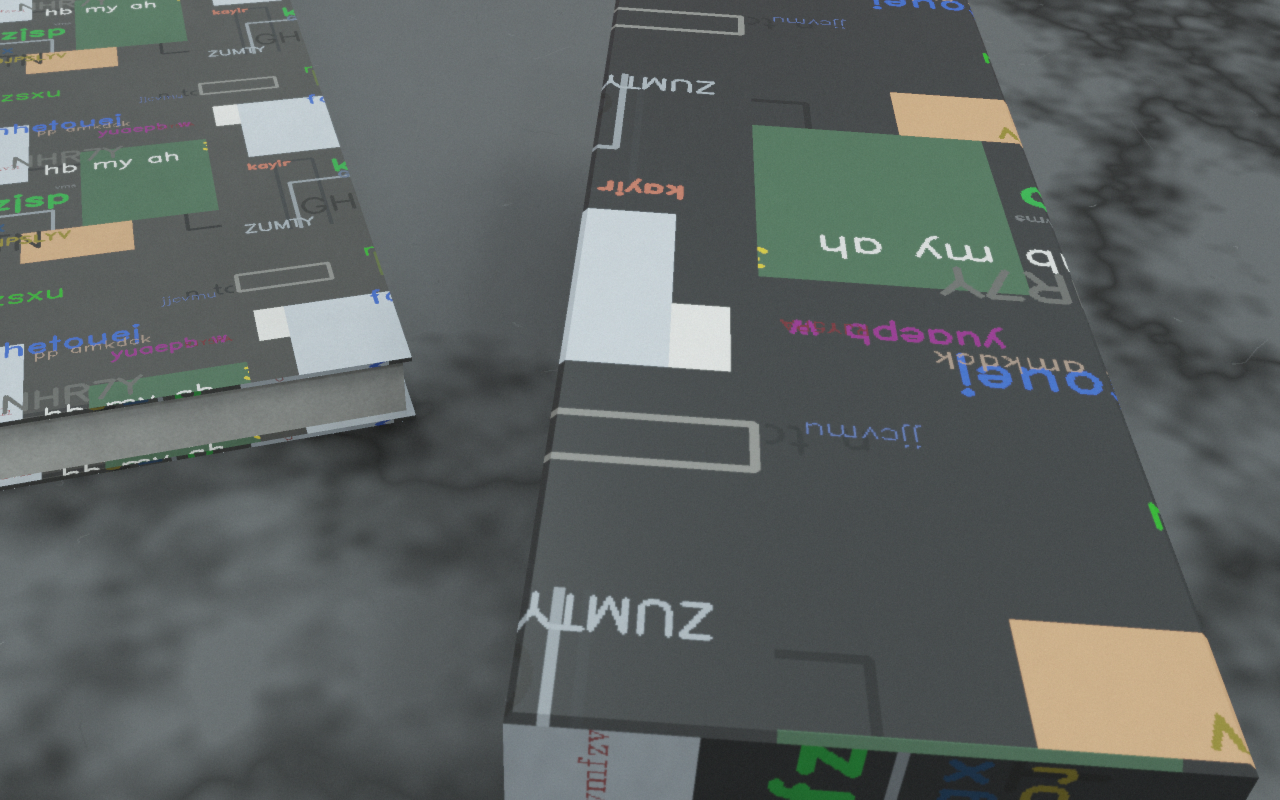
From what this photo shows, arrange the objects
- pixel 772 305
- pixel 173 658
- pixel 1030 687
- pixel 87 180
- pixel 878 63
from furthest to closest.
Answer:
pixel 87 180, pixel 878 63, pixel 173 658, pixel 772 305, pixel 1030 687

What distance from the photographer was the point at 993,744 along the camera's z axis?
12.1 cm

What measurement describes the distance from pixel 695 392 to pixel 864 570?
1.30 inches

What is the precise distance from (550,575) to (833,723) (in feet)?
0.106

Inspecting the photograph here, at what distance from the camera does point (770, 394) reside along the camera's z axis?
159 millimetres

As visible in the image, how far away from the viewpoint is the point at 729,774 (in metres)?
0.124

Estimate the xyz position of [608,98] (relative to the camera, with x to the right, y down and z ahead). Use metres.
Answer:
(-0.005, -0.050, 0.218)

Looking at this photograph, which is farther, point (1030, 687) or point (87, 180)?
point (87, 180)

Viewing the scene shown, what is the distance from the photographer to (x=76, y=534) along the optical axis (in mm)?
234

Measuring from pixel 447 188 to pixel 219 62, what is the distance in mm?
73

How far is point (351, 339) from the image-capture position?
10.11 inches

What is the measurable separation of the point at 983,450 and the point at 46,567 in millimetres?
163

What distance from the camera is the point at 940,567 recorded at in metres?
0.138

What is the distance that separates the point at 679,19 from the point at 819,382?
0.109 m

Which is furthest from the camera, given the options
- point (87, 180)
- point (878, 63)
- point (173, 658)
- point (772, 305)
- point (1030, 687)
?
point (87, 180)

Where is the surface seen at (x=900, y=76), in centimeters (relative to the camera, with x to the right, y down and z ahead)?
(4.6, -5.7, 23.0)

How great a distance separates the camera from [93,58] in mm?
345

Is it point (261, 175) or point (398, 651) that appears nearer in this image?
point (398, 651)

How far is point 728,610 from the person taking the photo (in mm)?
132

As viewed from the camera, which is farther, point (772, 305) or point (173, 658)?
point (173, 658)

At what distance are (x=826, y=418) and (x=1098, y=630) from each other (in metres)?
0.040

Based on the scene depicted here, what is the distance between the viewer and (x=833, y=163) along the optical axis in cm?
20.5

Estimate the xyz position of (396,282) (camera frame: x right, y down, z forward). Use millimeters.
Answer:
(-56, -27, 300)
